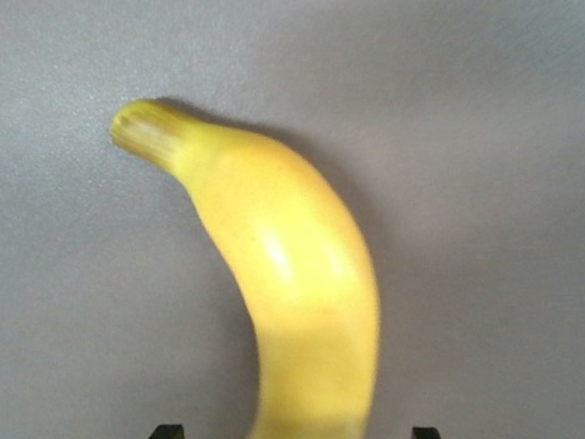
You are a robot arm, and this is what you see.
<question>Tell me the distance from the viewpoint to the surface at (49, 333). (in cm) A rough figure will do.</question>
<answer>20</answer>
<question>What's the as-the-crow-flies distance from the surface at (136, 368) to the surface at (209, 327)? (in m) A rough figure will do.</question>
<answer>0.03</answer>
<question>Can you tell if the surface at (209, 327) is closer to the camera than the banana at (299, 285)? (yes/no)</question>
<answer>no</answer>
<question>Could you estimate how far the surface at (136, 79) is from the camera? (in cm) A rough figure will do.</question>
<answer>18</answer>
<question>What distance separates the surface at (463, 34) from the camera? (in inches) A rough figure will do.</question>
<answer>6</answer>
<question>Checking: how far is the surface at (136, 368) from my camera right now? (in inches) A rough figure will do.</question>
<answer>8</answer>
